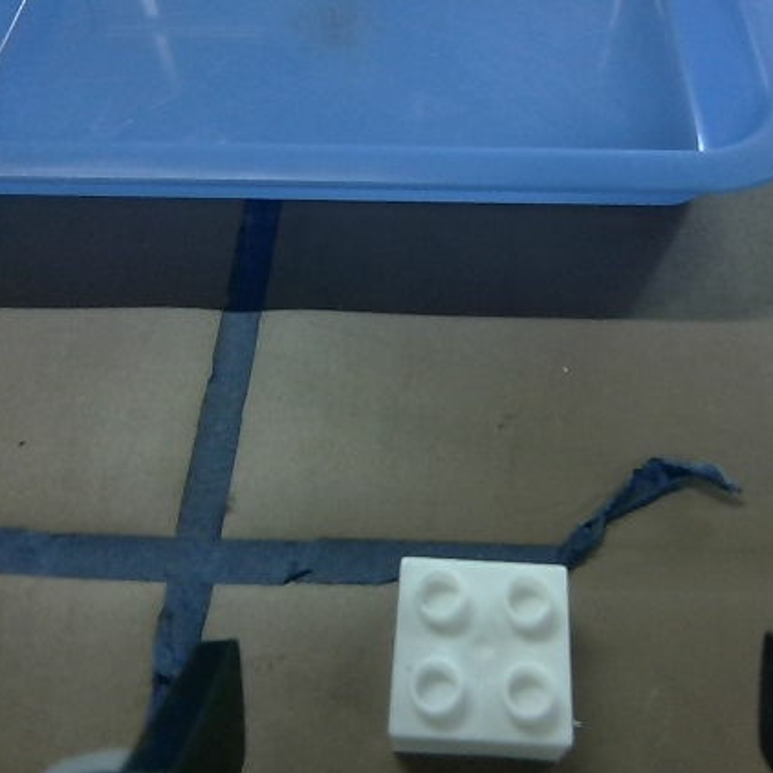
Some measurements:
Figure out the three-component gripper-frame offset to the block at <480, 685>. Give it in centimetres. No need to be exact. Left: 0 cm, down: 0 cm, back: 1 cm
